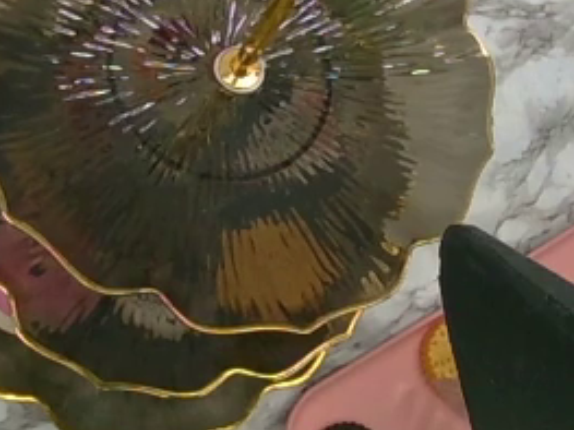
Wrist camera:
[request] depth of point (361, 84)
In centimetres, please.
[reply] 28.6 cm.
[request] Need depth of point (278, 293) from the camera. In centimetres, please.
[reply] 24.9 cm.
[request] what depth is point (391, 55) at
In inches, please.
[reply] 11.3 in.
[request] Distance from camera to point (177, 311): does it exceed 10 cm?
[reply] Yes.
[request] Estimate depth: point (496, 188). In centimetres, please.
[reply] 56.3 cm.
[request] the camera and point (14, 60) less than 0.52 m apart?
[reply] Yes.
